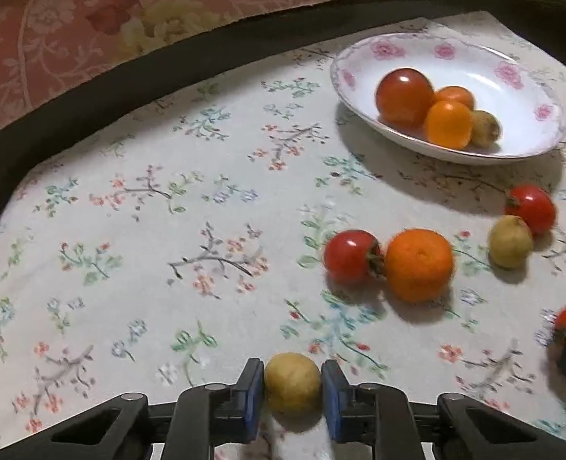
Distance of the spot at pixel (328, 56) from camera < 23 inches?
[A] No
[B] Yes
[B] Yes
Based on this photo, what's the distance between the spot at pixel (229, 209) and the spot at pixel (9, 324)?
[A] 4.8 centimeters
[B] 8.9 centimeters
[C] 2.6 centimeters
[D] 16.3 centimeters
[D] 16.3 centimeters
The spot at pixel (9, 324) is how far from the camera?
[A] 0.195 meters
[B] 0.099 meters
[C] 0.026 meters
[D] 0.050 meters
[A] 0.195 meters
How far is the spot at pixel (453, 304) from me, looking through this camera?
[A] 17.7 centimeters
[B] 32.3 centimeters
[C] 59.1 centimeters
[A] 17.7 centimeters
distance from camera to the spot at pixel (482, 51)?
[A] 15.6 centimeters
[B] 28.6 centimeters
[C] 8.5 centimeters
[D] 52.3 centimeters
[B] 28.6 centimeters
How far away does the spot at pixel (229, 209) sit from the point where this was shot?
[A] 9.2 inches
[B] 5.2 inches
[A] 9.2 inches
